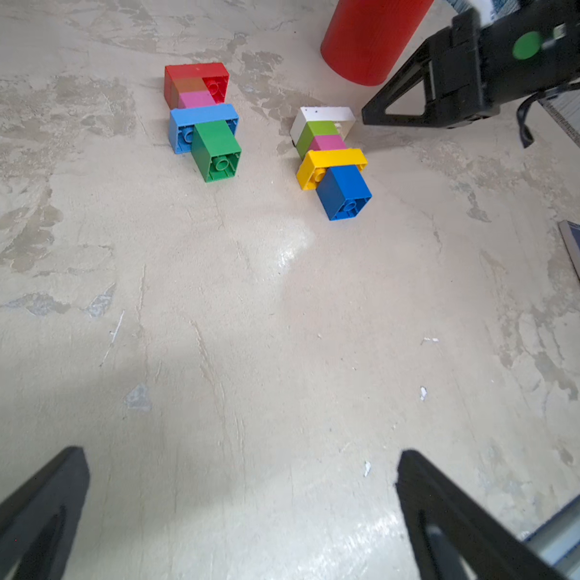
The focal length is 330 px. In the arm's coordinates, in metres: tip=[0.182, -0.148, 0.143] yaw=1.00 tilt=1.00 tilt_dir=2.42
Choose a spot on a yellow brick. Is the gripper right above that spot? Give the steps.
Yellow brick: at (320, 160)
Spot straight below the gripper: (198, 470)
Error right in the image ~ 0.094 m
Error up in the image ~ 0.244 m
Image right, in the arm's axes = (cos(yaw), sin(yaw)) = (cos(1.00), sin(1.00)) = (0.540, 0.841)
Image up, in the arm's axes = (-sin(yaw), cos(yaw)) = (-0.841, 0.540)
Move = error right * image right + error up * image up = 0.094 * (0.540, 0.841) + 0.244 * (-0.841, 0.540) = (-0.154, 0.211) m
Goal = tip + move = (0.182, -0.148) + (-0.154, 0.211) = (0.028, 0.063) m
Distance to move = sqrt((-0.154)**2 + 0.211**2) = 0.261 m
Lined up (within 0.02 m)? 0.261 >= 0.02, so no
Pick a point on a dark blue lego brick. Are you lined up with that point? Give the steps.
Dark blue lego brick: at (342, 190)
Spot straight below the gripper: (198, 470)
Error right in the image ~ 0.115 m
Error up in the image ~ 0.214 m
Image right, in the arm's axes = (cos(yaw), sin(yaw)) = (cos(1.00), sin(1.00)) = (0.540, 0.841)
Image up, in the arm's axes = (-sin(yaw), cos(yaw)) = (-0.841, 0.540)
Move = error right * image right + error up * image up = 0.115 * (0.540, 0.841) + 0.214 * (-0.841, 0.540) = (-0.118, 0.212) m
Goal = tip + move = (0.182, -0.148) + (-0.118, 0.212) = (0.064, 0.064) m
Distance to move = sqrt((-0.118)**2 + 0.212**2) = 0.243 m
Lined up (within 0.02 m)? 0.243 >= 0.02, so no
